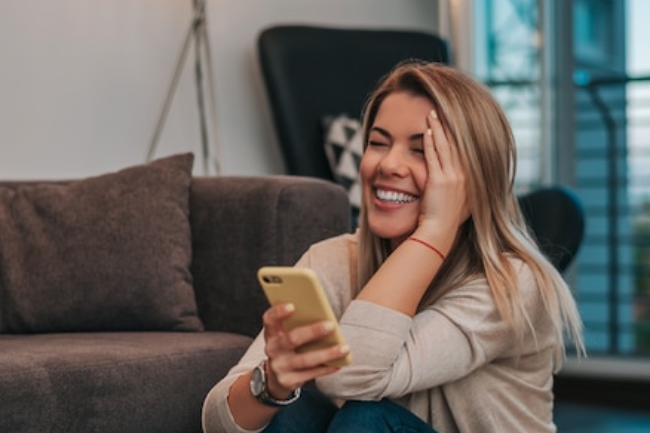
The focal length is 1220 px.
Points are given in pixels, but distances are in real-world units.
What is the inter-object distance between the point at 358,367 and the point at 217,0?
231 centimetres

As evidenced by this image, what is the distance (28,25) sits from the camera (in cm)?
295

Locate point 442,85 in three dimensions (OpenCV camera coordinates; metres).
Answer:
(0.15, -0.16, 1.52)

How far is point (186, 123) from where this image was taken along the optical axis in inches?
135

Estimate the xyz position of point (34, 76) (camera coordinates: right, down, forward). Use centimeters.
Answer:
(-71, -34, 297)

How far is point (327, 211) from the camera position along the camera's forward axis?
206 cm

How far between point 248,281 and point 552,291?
26.2 inches

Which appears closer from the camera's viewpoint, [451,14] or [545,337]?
[545,337]

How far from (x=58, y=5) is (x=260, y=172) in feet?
2.87

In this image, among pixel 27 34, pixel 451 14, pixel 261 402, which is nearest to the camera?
pixel 261 402

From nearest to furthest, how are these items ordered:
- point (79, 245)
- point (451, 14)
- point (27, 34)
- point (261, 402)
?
point (261, 402)
point (79, 245)
point (27, 34)
point (451, 14)

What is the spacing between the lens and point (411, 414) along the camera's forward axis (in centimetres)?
141

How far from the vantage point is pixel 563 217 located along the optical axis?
2723 millimetres

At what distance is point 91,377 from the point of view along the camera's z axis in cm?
162

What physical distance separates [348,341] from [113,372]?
0.40 m

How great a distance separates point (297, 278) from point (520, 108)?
2.77 metres

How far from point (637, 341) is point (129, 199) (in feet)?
14.3

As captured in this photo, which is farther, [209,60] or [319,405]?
[209,60]

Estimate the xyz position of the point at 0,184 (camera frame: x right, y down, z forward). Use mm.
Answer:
(-635, -62, 2372)

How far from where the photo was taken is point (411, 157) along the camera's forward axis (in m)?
1.53

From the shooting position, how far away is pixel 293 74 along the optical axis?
3.33 meters

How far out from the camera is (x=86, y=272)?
6.45 ft

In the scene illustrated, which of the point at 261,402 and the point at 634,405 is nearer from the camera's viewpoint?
the point at 261,402
